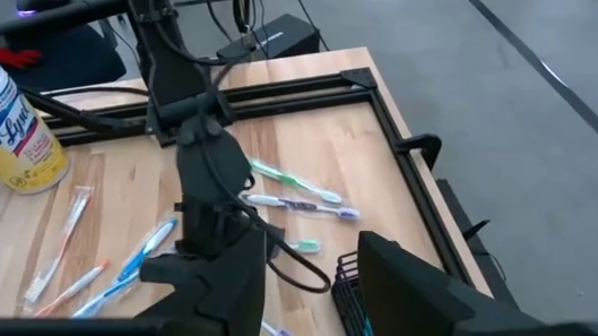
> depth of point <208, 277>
Roughly 0.073 m.
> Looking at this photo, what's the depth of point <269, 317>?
Roughly 0.467 m.
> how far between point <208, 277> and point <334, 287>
Roughly 0.430 m.
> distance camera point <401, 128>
Roughly 0.663 m.
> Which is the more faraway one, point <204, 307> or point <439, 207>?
Point <439, 207>.
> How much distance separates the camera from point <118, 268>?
Roughly 0.510 m.
